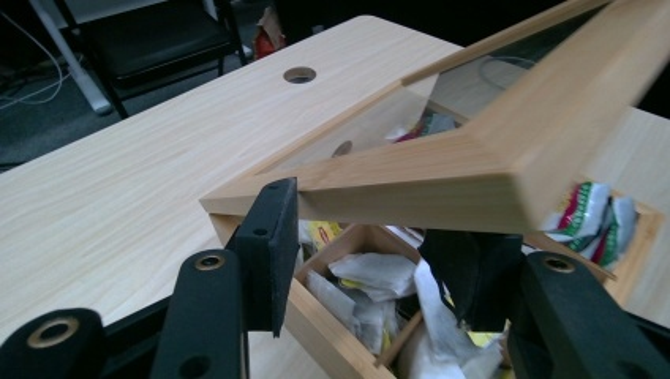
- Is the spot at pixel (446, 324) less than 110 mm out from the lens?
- No.
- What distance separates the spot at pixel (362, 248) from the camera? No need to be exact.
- 25 cm.
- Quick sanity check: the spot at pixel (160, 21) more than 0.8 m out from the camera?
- Yes.
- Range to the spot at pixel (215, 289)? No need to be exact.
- 6 cm.
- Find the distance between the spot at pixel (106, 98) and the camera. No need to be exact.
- 157 cm.
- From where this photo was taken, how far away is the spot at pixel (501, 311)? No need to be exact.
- 8 cm.
